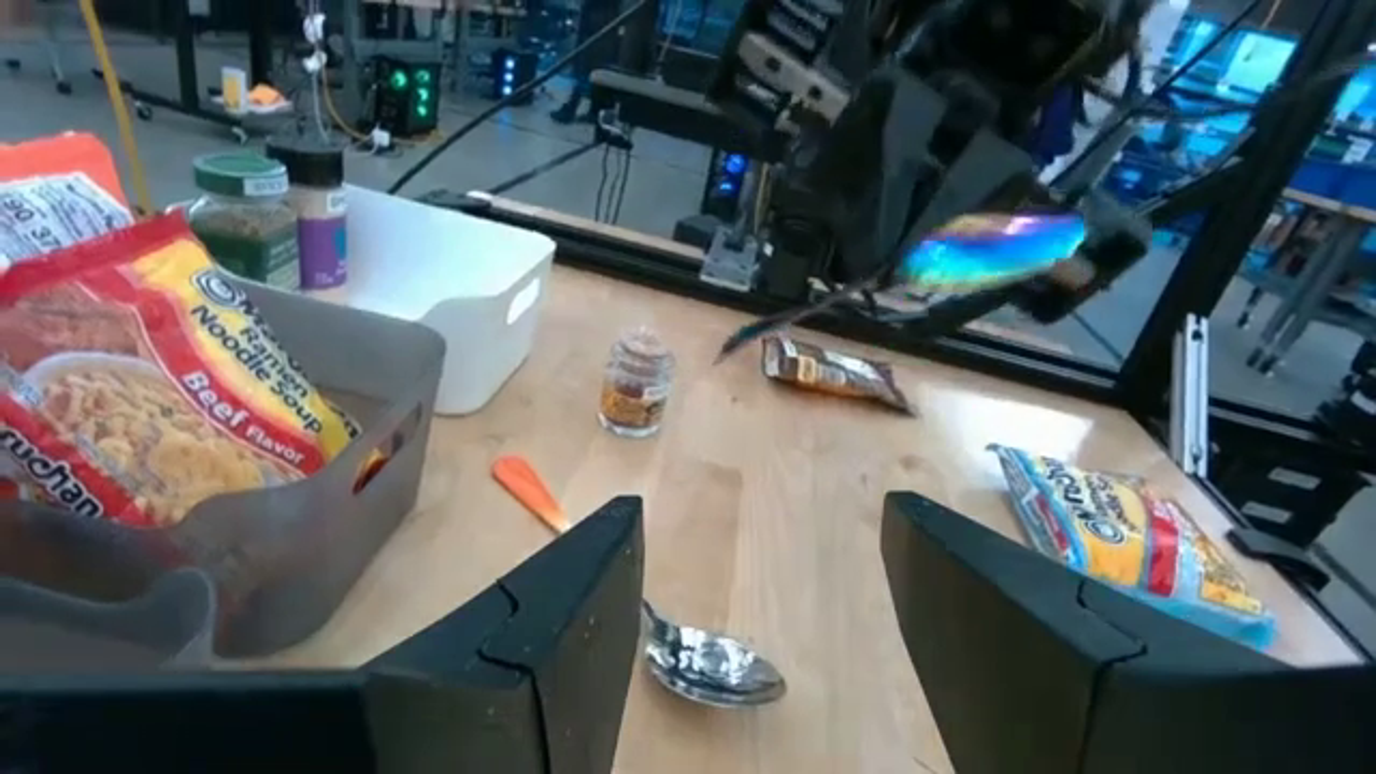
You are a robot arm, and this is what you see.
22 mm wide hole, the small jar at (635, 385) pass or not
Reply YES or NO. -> NO
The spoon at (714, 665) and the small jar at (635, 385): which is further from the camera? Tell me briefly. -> The small jar is more distant.
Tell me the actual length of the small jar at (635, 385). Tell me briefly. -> It's 65 mm long.
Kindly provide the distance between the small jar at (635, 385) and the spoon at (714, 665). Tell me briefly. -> 189 mm or so.
